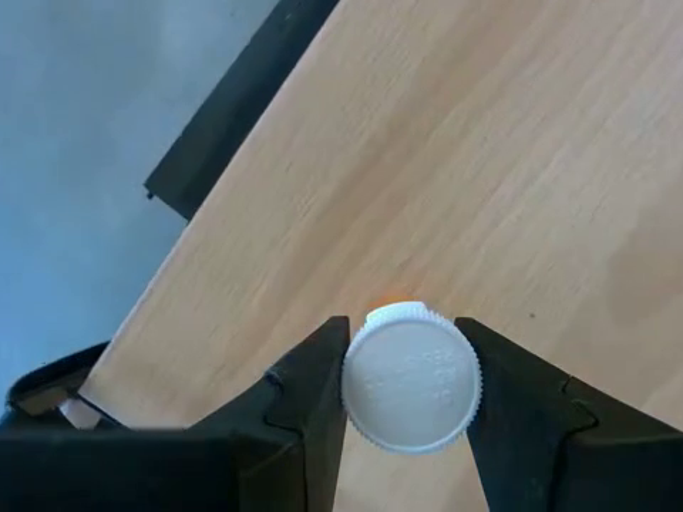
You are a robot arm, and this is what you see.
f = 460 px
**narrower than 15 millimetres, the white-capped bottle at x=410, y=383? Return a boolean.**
False

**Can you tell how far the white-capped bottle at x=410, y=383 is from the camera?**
Approximately 0.082 metres.

